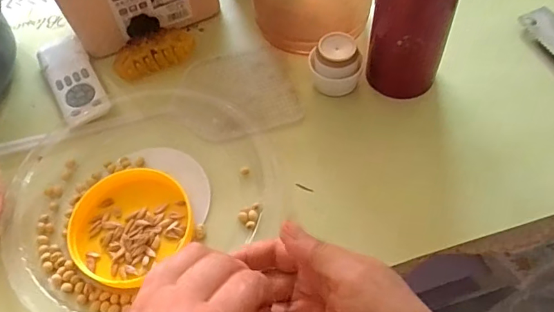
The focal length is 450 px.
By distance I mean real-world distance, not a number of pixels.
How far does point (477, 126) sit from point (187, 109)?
279 millimetres

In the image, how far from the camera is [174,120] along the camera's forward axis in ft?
1.46

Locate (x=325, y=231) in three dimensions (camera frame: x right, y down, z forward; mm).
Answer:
(41, 63, 376)

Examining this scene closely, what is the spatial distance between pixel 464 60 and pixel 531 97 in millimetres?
74

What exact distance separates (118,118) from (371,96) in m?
0.25

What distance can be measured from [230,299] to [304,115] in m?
0.23

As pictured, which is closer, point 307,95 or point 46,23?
point 307,95

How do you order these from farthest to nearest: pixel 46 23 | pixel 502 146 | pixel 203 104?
pixel 46 23
pixel 203 104
pixel 502 146

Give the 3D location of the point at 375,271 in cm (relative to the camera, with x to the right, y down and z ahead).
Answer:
(5.7, 6.7, 26.0)

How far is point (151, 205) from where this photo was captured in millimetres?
388

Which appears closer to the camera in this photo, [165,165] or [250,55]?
[165,165]

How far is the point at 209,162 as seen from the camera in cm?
41.7

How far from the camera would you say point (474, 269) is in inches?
27.81

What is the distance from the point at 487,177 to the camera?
1.291ft

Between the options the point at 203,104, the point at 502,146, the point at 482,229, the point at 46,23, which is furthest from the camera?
the point at 46,23

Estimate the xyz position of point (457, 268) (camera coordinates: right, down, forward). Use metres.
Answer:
(0.287, 0.179, 0.715)

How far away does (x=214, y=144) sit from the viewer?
426 mm

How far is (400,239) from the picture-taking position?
36.9cm

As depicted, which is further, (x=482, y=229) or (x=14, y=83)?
(x=14, y=83)

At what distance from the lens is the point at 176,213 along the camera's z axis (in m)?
0.38

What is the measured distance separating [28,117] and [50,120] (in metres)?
0.02

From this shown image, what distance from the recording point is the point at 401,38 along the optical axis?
38.5cm

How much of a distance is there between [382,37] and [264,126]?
0.14 meters
